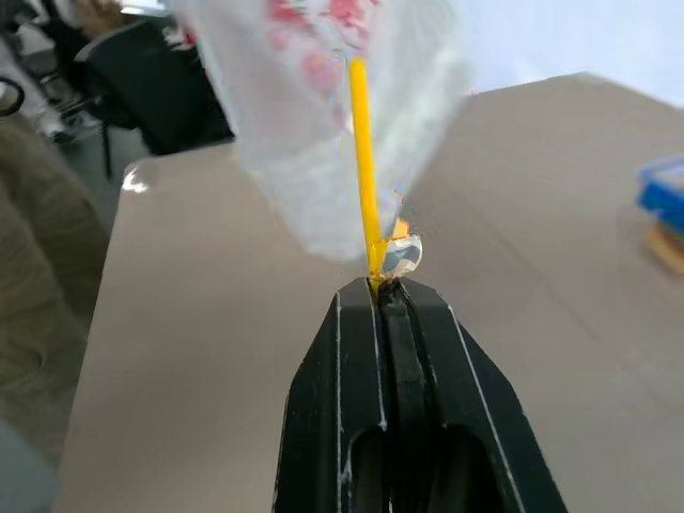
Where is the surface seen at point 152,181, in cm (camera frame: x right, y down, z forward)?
(-26.9, -11.0, 61.2)

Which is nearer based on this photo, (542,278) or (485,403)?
(485,403)

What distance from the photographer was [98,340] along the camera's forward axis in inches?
13.58

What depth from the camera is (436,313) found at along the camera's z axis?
7.3cm

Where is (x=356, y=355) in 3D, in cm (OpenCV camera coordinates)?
(0.3, 1.5, 6.5)

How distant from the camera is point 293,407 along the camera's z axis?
60 millimetres

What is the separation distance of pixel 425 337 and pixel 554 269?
0.324 meters

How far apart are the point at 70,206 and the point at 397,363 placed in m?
1.005

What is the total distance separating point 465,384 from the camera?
0.061m

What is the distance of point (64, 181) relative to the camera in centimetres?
88.2

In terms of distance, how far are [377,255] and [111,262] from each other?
0.415 m

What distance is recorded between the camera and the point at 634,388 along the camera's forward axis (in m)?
0.257

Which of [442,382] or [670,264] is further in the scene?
[670,264]

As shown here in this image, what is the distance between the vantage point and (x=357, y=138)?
103 millimetres

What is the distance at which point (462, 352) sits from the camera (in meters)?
0.066

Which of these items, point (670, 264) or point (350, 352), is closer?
point (350, 352)
